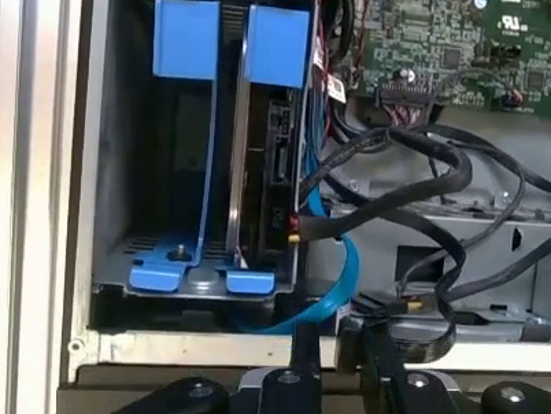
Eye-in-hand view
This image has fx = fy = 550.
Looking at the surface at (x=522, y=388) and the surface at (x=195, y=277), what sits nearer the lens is the surface at (x=522, y=388).
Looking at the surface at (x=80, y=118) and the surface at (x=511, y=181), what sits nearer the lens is the surface at (x=80, y=118).
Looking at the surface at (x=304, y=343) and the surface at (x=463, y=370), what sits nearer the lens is the surface at (x=304, y=343).
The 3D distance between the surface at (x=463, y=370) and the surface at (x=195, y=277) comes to 102 millimetres.
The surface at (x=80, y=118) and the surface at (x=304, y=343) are 98 millimetres apart.
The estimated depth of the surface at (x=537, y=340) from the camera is 200 millimetres.
